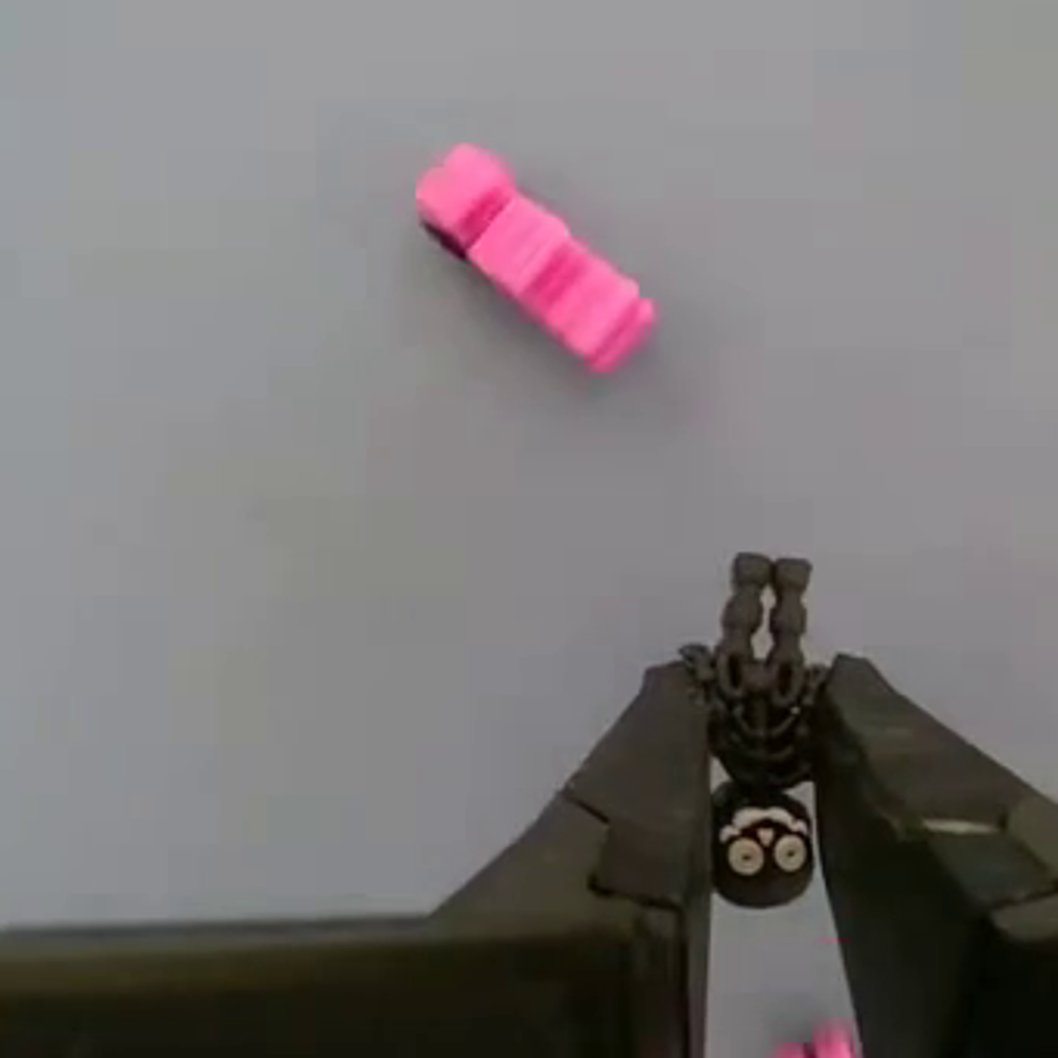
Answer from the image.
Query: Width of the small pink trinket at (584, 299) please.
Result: About 1.1 centimetres.
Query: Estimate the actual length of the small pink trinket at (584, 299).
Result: About 3.5 centimetres.
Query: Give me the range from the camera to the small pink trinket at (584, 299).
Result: About 12.4 centimetres.
